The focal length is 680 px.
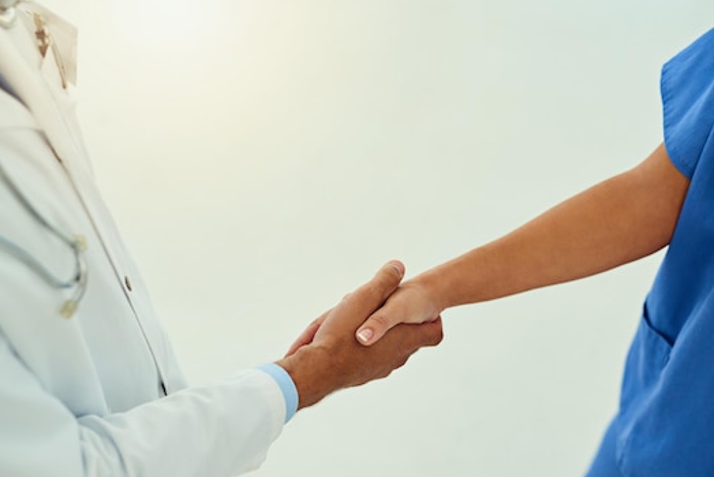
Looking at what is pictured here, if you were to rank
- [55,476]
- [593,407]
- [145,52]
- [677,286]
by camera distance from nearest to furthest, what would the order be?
1. [55,476]
2. [677,286]
3. [593,407]
4. [145,52]

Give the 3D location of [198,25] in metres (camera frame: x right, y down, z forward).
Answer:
(-0.53, -0.71, 2.28)

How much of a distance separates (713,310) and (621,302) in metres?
1.03

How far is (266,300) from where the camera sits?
1.78m

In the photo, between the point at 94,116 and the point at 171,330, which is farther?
the point at 94,116

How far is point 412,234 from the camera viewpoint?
185cm

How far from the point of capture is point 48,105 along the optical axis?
65 cm

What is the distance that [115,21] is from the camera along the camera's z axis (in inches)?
89.5

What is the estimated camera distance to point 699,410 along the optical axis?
0.77 metres

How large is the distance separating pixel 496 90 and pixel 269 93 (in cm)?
71

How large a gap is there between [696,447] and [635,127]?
1.43m

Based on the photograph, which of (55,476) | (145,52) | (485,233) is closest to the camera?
(55,476)

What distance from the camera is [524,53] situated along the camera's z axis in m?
2.18

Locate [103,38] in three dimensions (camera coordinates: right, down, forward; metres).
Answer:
(-0.83, -0.65, 2.23)

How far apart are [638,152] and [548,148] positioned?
252mm

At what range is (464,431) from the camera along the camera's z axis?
153cm

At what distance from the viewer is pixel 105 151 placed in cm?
204

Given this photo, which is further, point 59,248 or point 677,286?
point 677,286

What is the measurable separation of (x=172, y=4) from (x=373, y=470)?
1.68m

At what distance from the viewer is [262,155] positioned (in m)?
2.03

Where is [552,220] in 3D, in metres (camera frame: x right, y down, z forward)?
(0.27, -0.02, 0.94)

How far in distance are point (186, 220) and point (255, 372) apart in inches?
48.7

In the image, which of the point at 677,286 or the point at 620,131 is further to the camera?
the point at 620,131
